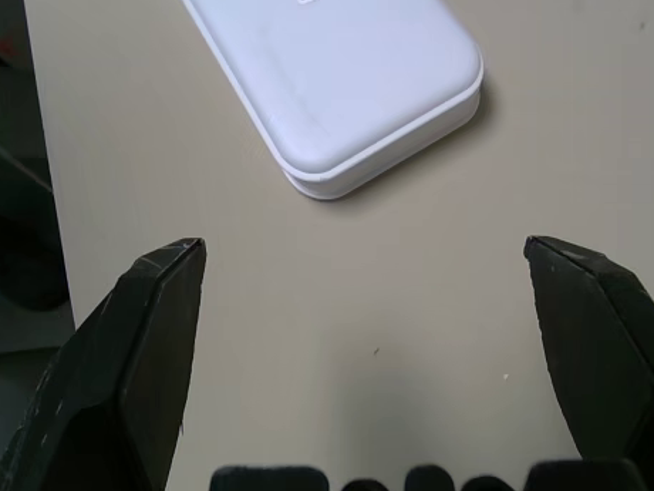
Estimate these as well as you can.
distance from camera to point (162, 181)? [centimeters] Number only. 23.6
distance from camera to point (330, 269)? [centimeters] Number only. 21.6
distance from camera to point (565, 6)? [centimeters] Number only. 22.8
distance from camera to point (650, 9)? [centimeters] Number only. 22.3
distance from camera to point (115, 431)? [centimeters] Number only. 7.7
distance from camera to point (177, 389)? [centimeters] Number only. 10.1
